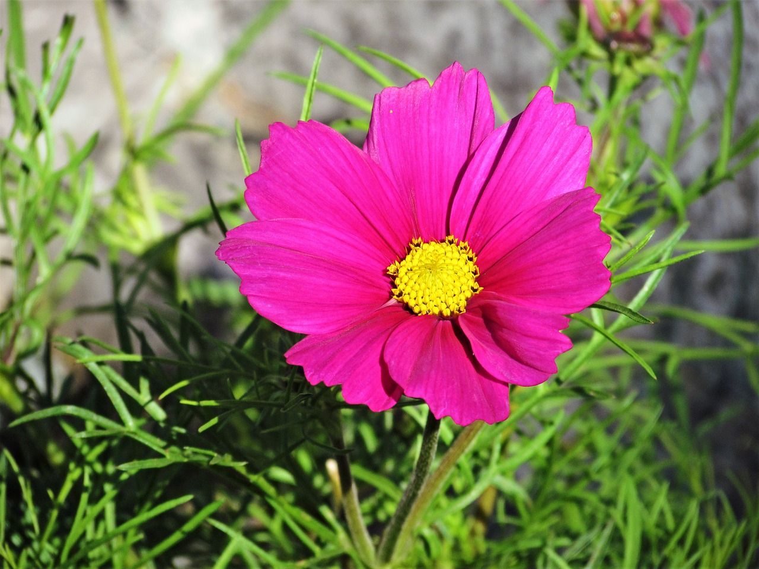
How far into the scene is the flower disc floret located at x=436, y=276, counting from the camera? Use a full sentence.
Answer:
The flower disc floret located at x=436, y=276 sits 19.8 centimeters from the camera.
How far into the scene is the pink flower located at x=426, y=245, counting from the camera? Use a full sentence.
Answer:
The pink flower located at x=426, y=245 sits 20.9 centimeters from the camera.
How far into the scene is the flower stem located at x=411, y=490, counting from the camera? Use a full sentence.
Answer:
The flower stem located at x=411, y=490 sits 21.1 centimeters from the camera.
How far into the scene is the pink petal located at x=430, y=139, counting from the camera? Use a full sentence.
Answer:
The pink petal located at x=430, y=139 sits 20.3 centimeters from the camera.
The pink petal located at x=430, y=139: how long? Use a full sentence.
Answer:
Measured end to end, the pink petal located at x=430, y=139 is approximately 3.2 centimeters.
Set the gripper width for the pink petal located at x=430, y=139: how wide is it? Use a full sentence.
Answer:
A gripper closing on the pink petal located at x=430, y=139 needs an opening of about 1.9 centimeters.
